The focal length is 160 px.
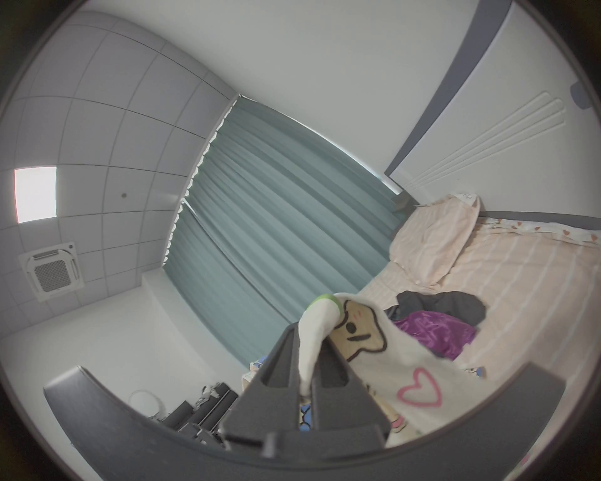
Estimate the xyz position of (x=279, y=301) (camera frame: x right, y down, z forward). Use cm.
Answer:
(-23.4, 72.0, 183.5)

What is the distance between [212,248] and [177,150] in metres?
1.379

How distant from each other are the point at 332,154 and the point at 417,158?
1008 mm

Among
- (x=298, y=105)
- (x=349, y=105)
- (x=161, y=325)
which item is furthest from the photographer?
(x=161, y=325)

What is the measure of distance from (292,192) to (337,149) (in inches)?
24.41

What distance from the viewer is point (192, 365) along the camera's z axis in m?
1.932

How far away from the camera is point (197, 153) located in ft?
6.117

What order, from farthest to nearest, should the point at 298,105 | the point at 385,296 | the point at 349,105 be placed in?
1. the point at 298,105
2. the point at 385,296
3. the point at 349,105

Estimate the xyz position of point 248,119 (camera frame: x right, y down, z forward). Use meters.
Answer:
(-0.620, -1.469, 1.632)

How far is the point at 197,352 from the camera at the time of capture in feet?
6.574

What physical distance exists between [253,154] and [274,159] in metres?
0.291

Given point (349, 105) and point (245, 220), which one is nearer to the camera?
point (349, 105)

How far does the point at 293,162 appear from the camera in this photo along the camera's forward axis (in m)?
1.563

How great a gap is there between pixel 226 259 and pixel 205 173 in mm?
1232

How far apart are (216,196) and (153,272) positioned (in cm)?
219.6

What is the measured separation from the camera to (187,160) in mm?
1804

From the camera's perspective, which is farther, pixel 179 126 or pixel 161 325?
pixel 161 325

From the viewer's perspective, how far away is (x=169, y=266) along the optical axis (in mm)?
2550

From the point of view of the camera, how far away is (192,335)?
215.6 cm

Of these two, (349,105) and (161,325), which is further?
(161,325)

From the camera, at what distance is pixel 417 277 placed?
1.937 ft

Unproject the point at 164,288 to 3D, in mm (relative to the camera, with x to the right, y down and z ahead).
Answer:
(-2528, 893, 2401)

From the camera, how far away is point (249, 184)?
174.4cm
